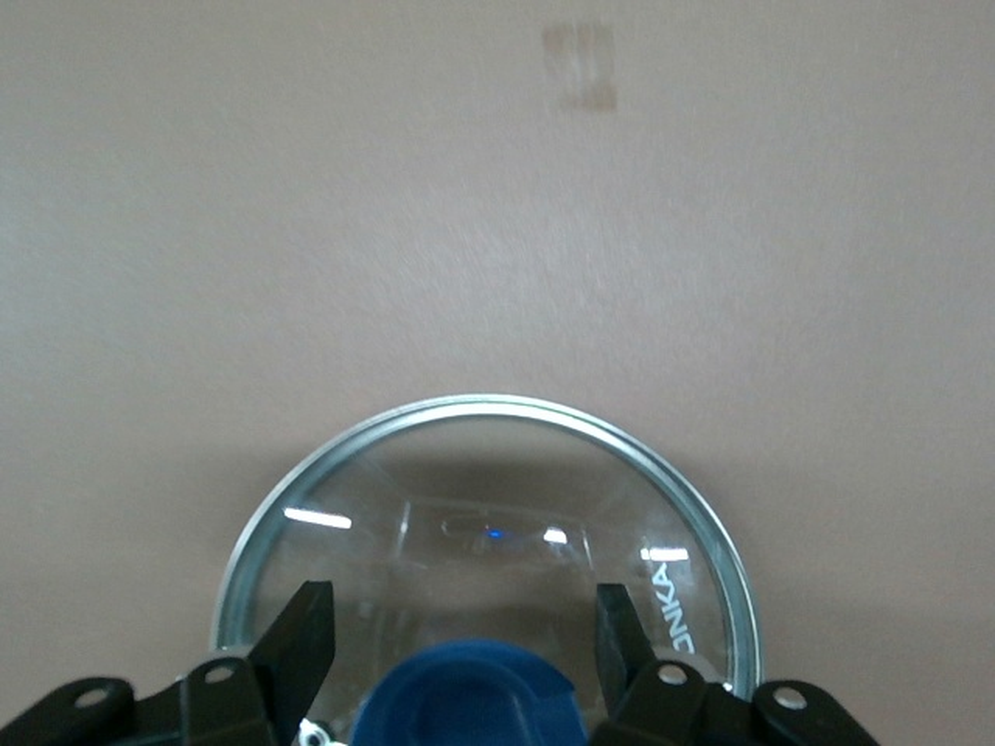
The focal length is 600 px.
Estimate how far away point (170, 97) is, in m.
0.194
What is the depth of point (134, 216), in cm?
19.4
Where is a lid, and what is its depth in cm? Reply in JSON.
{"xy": [460, 516], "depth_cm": 19.1}
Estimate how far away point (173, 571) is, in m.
0.193
